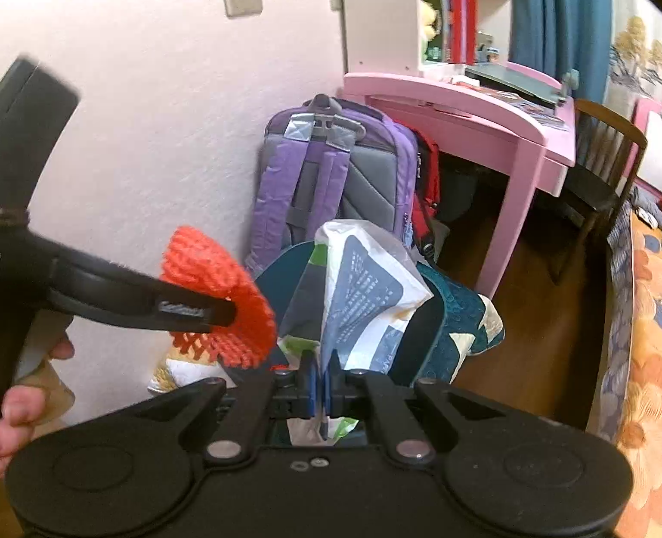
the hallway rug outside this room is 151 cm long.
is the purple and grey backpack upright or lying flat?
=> the backpack is upright, with its straps facing the camera.
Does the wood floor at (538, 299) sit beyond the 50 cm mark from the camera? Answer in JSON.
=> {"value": true}
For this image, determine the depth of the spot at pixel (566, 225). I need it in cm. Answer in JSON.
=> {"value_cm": 142.9}
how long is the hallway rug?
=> the hallway rug is 151 cm long.
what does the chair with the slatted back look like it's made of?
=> it looks like it's made of dark wood.
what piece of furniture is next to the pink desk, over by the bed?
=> a dark wooden chair
